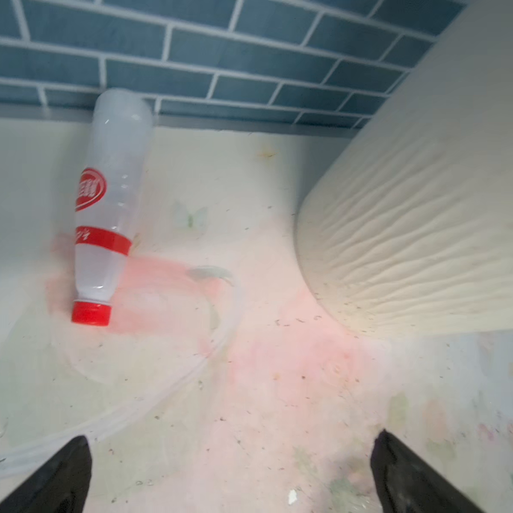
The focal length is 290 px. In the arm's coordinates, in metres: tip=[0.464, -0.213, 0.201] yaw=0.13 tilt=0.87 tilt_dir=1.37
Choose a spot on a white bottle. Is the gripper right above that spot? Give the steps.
White bottle: at (122, 116)
Going straight down, the gripper lands at: (157, 403)
Offset right in the image ≈ -0.058 m
Offset up in the image ≈ 0.237 m
Image right, in the arm's axes = (cos(yaw), sin(yaw)) = (cos(0.13), sin(0.13)) = (0.992, 0.130)
Image up, in the arm's axes = (-sin(yaw), cos(yaw)) = (-0.130, 0.992)
Move = offset right × image right + offset up × image up = -0.058 × (0.992, 0.130) + 0.237 × (-0.130, 0.992) = (-0.088, 0.228) m
Target = tip + move = (0.464, -0.213) + (-0.088, 0.228) = (0.376, 0.015) m
Length of the move = √((-0.088)² + 0.228²) = 0.244 m
Lined up (within 0.02 m)? 0.244 ≥ 0.02, so no
